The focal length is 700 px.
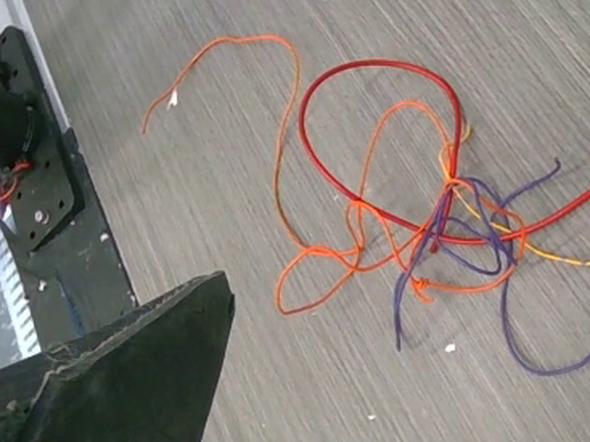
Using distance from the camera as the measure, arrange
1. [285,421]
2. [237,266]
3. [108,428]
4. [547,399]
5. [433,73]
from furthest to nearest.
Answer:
[237,266] > [285,421] > [433,73] > [547,399] > [108,428]

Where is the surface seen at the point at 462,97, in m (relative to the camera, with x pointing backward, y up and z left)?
(-0.371, 0.068, -0.092)

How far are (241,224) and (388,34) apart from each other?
15.3 cm

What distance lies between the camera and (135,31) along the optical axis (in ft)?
1.835

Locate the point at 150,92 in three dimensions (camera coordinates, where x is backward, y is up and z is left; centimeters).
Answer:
(-53.9, 9.4, 10.2)

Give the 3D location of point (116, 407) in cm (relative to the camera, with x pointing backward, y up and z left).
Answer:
(-10.6, -2.7, 2.5)

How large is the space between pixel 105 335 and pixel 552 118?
27.9 cm

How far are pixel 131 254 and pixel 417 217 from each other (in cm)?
23.6

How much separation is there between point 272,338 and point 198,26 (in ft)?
0.755

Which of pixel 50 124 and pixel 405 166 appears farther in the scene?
pixel 50 124

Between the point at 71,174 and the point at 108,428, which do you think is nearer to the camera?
the point at 108,428

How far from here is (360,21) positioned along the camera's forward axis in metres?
0.422

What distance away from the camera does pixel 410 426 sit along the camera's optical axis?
0.367m

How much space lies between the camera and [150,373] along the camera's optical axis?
0.117m

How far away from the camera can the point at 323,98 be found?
433mm

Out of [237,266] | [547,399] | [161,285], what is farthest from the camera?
[161,285]

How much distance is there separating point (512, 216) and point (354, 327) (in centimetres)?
11.2

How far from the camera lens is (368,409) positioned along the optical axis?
0.385m

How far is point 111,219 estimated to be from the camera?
54.7 centimetres

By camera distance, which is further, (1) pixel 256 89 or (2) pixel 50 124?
(2) pixel 50 124

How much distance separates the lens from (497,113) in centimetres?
35.6

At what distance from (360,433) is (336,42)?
0.763ft

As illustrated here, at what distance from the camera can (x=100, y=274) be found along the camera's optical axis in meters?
0.545
